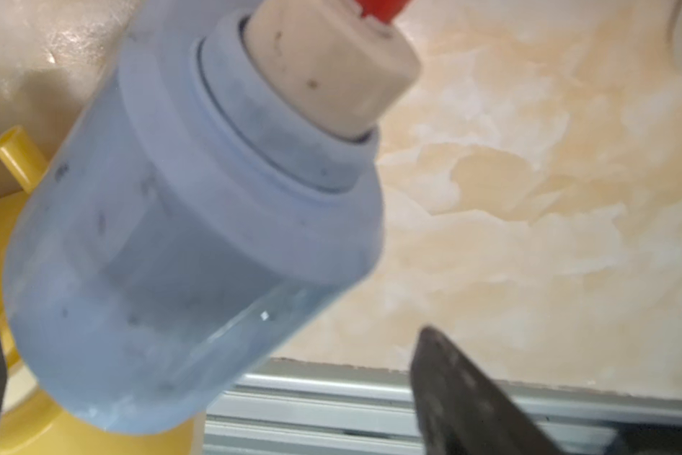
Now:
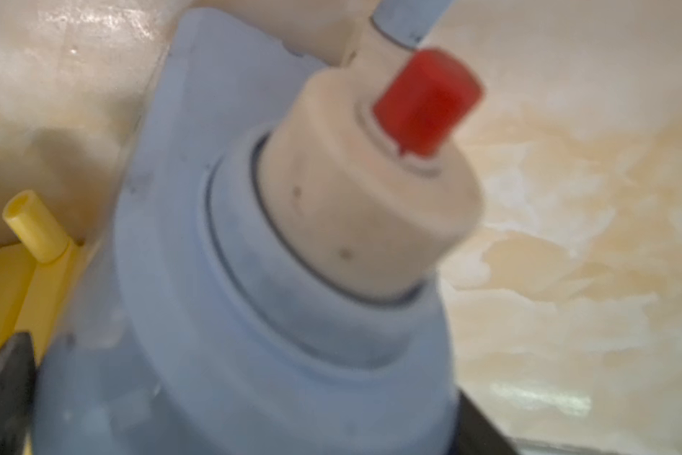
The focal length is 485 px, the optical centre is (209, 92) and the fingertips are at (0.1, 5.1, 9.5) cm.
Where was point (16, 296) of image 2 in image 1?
[7, 232]
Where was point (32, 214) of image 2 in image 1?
[19, 144]
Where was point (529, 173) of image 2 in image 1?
[482, 81]
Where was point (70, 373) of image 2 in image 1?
[57, 201]
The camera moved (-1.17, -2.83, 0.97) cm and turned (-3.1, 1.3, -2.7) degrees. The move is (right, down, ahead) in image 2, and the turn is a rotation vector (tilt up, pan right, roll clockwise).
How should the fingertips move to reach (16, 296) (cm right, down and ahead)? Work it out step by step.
In image 1: (7, 232)
Lens distortion: small
With the camera's turn undone = (7, 232) rotated by (3.1, -1.3, 2.7) degrees = (-9, 195)
Shift in y = 195 - 296 = -101 px
Pixels from centre = 195 - 92 = 103 px
Depth = (focal length · move down - pixels from centre · move ahead) / shift = (485 · (-2.83) - 103 · 0.97) / (-101) = (-1372.55 - 99.91) / (-101) = -1472.46 / (-101) = 14.6 cm
Right of the camera ≈ -5.8 cm
Down from the camera ≈ 5.7 cm
From the fingertips = (right, down, depth) - fingertips = (-5.8, 5.7, 14.6) - (0.1, 5.1, 9.5) = (-5.9, 0.6, 5.1) cm
Would closing now pinch that exact spot? no
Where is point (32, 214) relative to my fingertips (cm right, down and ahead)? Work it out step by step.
In image 1: (19, 144)
Lens distortion: small
With the camera's turn undone = (19, 144) rotated by (3.1, -1.3, 2.7) degrees = (5, 109)
Shift in y = 109 - 214 = -105 px
Pixels from centre = 109 - 92 = 17 px
Depth = (focal length · move down - pixels from centre · move ahead) / shift = (485 · (-2.83) - 17 · 0.97) / (-105) = (-1372.55 - 16.49) / (-105) = -1389.04 / (-105) = 13.2 cm
Right of the camera ≈ -4.8 cm
Down from the camera ≈ 3.1 cm
From the fingertips = (right, down, depth) - fingertips = (-4.8, 3.1, 13.2) - (0.1, 5.1, 9.5) = (-4.9, -2.0, 3.7) cm
Would closing now pinch that exact spot? no
